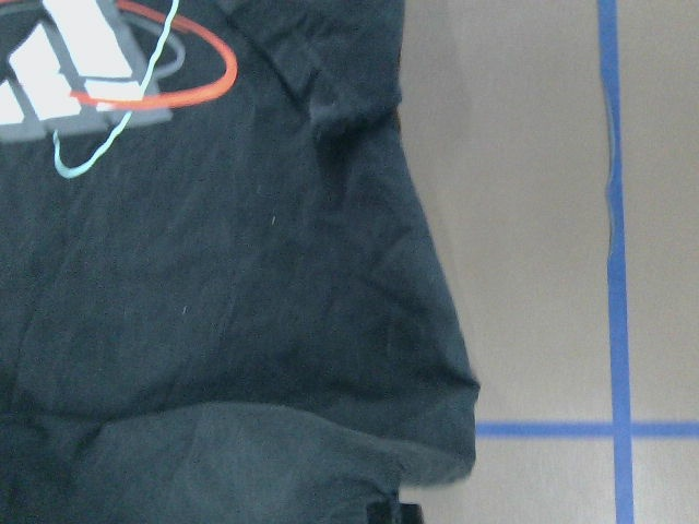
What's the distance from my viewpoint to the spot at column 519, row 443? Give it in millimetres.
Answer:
319
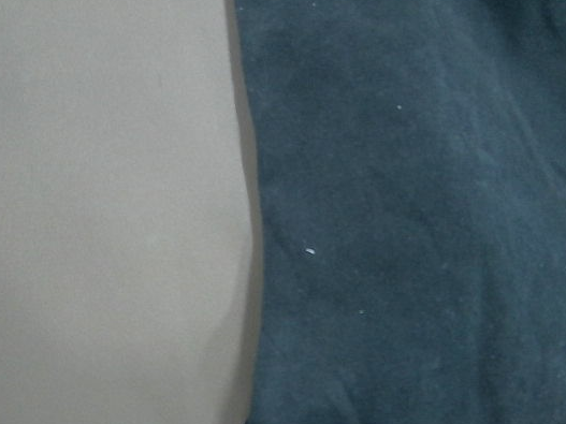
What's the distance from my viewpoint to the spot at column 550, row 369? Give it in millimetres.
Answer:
171
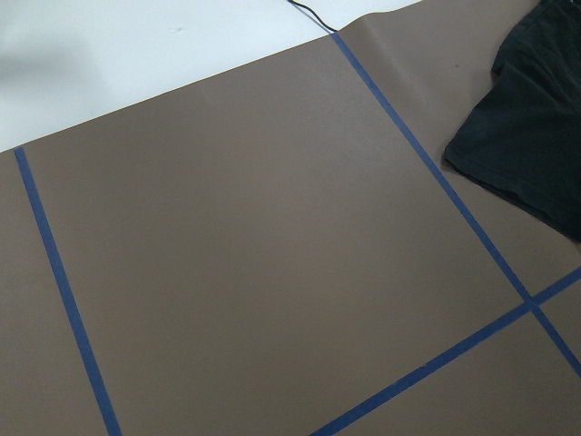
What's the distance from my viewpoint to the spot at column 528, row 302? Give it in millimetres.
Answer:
430
